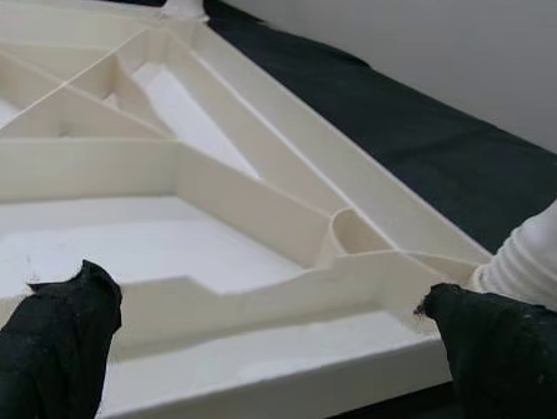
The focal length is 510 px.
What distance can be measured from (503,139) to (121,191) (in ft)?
1.48

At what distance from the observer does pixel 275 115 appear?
13.53 inches

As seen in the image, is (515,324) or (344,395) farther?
(344,395)

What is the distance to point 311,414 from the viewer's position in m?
0.16

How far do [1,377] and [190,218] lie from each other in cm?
19.4

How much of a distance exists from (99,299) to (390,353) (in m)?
0.11

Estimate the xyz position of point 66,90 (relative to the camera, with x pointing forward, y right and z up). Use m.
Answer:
(0.280, -0.120, 0.067)

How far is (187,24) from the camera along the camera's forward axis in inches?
17.67

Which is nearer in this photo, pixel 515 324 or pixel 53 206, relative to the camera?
pixel 515 324

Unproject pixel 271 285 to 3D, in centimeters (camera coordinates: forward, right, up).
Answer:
(19.0, -0.3, -2.9)

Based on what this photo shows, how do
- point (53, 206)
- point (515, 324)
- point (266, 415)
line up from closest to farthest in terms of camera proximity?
point (515, 324), point (266, 415), point (53, 206)

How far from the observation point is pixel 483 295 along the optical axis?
0.308 ft

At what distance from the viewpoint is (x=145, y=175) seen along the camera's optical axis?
0.26 meters

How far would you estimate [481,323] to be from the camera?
8.8cm

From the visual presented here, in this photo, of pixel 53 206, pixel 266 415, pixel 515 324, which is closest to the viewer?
pixel 515 324

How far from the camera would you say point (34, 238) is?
8.30 inches

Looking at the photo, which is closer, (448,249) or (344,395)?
(344,395)

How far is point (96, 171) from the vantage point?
0.801 ft

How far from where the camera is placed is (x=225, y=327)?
18.6 cm

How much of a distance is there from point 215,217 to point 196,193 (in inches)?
0.63

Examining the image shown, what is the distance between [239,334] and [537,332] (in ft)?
0.42

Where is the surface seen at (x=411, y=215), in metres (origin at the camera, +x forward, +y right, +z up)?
(0.257, 0.065, -0.004)

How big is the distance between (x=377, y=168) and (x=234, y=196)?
0.08 meters
